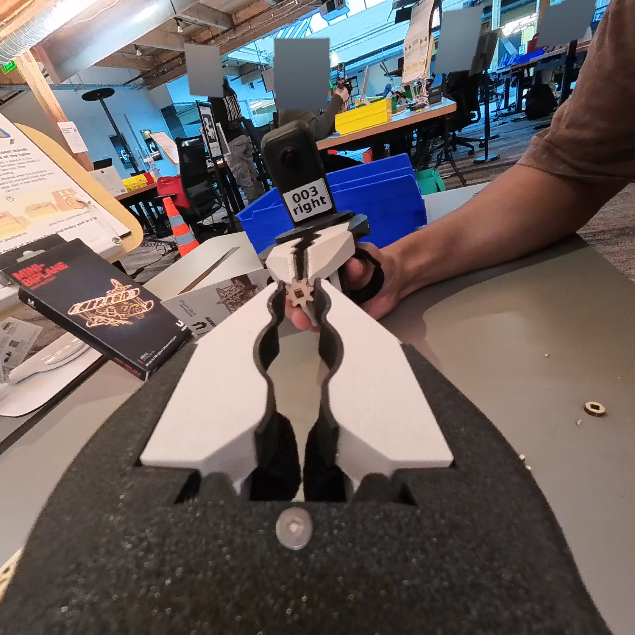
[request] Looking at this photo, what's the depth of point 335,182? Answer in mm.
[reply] 632
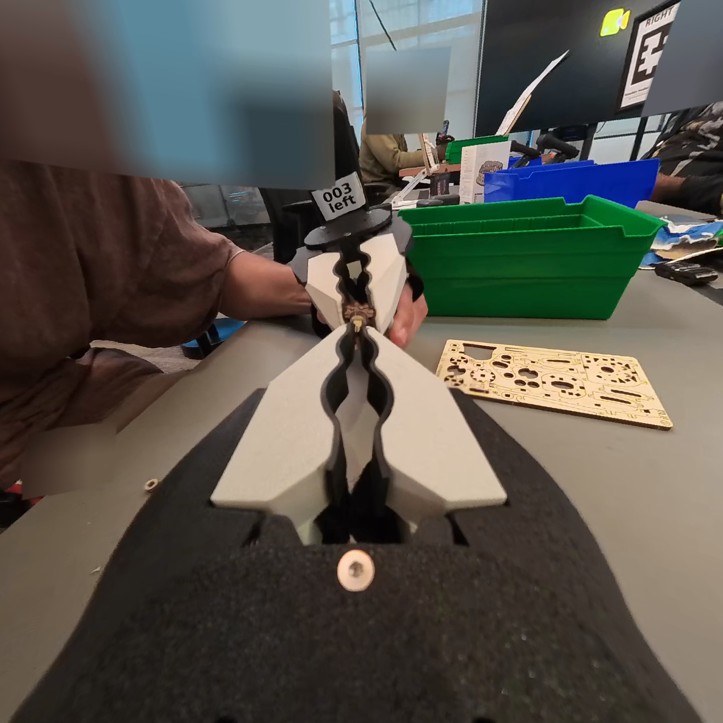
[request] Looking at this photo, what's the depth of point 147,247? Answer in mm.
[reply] 309
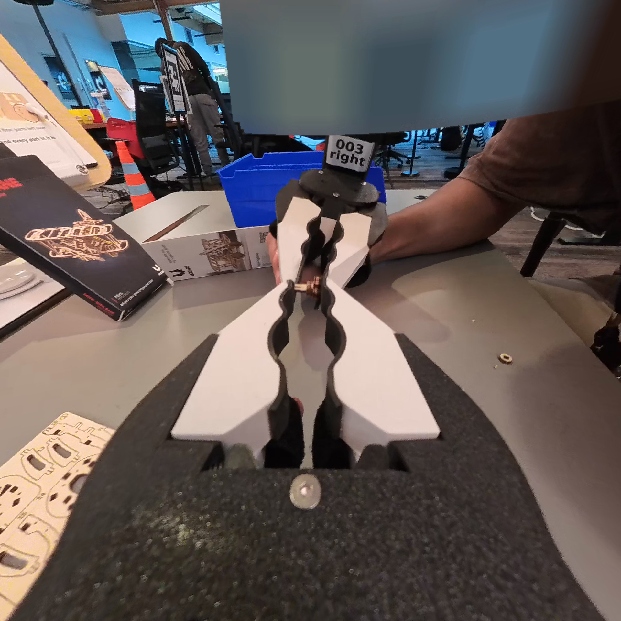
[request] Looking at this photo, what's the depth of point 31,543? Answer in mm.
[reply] 140
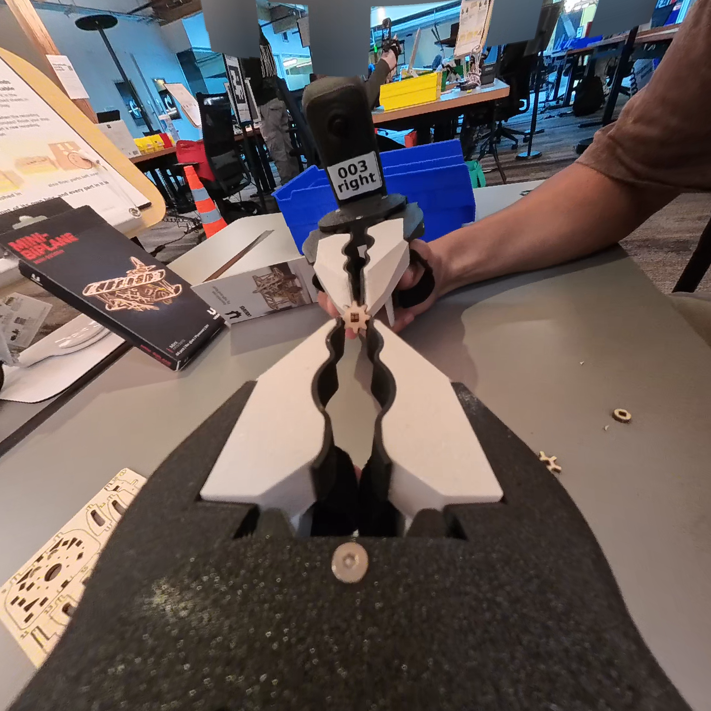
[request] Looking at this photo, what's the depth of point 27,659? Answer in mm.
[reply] 154
